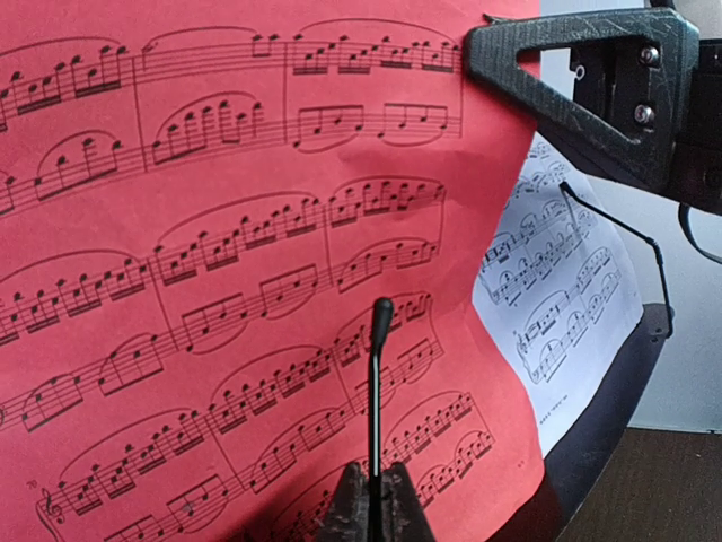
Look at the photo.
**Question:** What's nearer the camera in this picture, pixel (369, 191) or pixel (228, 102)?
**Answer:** pixel (228, 102)

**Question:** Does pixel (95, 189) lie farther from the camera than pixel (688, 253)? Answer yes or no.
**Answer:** no

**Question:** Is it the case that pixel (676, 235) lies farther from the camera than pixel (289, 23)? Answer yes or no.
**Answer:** yes

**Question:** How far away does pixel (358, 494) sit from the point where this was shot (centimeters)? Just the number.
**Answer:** 7.5

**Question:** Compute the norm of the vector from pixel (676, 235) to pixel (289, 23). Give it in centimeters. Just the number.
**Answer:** 73.4

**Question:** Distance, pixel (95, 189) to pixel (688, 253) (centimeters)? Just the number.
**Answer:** 78.9

